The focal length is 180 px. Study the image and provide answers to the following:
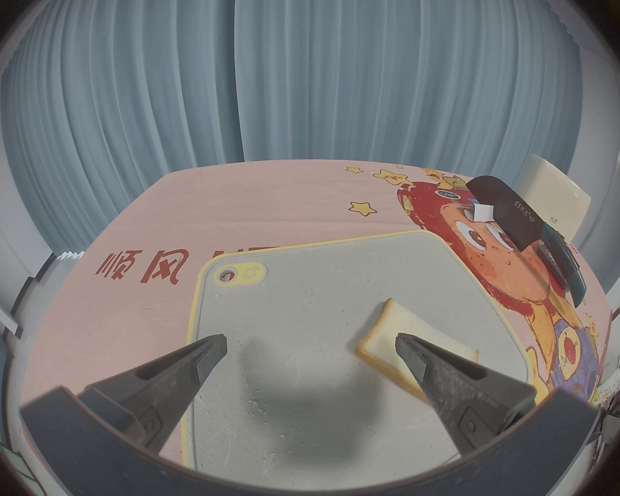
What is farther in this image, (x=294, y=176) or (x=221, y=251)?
(x=294, y=176)

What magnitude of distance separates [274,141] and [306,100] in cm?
24.1

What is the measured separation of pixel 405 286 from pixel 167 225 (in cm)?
28.7

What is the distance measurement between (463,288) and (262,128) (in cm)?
91.7

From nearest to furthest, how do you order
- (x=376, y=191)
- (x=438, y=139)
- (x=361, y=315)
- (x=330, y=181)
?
(x=361, y=315) < (x=376, y=191) < (x=330, y=181) < (x=438, y=139)

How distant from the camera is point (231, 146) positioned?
76.1cm

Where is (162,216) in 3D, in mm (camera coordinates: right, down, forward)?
(-221, -48, 223)

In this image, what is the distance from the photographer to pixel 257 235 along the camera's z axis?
190mm

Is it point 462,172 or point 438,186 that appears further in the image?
point 462,172

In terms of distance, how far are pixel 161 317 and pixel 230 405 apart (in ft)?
0.292

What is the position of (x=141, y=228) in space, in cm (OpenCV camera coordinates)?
(-24.3, -2.9, 20.1)

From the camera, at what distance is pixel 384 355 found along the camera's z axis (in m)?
0.090

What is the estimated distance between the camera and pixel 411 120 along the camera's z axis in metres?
0.718

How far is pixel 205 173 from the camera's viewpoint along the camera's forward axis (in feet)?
1.152

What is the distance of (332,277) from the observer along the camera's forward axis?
0.146 metres

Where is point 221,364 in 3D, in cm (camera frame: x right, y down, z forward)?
(-5.5, 7.2, 9.3)

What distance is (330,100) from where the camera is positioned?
674 mm

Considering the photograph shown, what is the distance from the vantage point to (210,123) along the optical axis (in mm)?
673

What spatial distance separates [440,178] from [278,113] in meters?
0.712

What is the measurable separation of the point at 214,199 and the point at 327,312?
0.785ft

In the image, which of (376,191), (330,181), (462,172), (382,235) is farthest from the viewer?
(462,172)

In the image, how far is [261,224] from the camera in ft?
0.673

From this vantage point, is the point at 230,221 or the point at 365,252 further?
the point at 230,221
